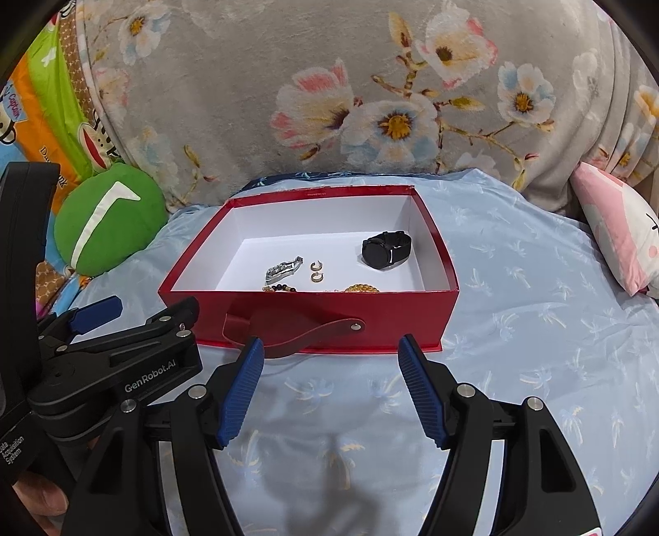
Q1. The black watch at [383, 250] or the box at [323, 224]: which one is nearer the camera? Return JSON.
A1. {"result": "black watch"}

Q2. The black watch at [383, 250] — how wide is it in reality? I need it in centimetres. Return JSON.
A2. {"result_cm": 8.0}

